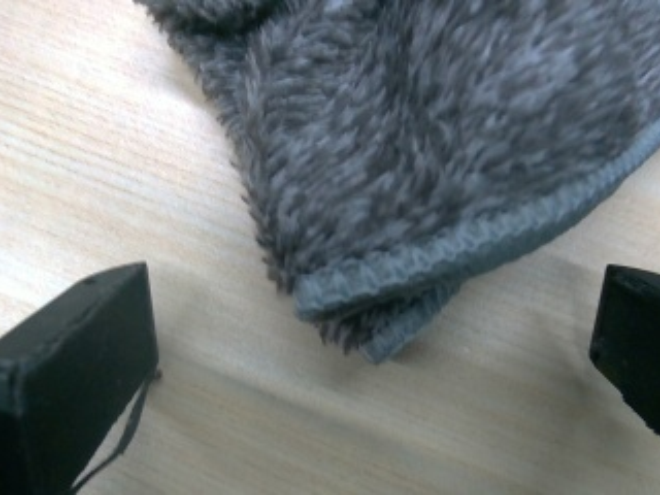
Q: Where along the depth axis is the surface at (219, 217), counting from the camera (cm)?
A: 10.7 centimetres
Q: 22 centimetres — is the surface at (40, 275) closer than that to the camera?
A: yep
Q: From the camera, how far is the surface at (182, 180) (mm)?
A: 109 millimetres
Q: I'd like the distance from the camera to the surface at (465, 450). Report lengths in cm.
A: 9.6 centimetres
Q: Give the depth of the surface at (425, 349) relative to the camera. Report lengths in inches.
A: 4.0 inches
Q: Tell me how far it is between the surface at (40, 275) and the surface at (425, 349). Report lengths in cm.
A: 8.9 centimetres
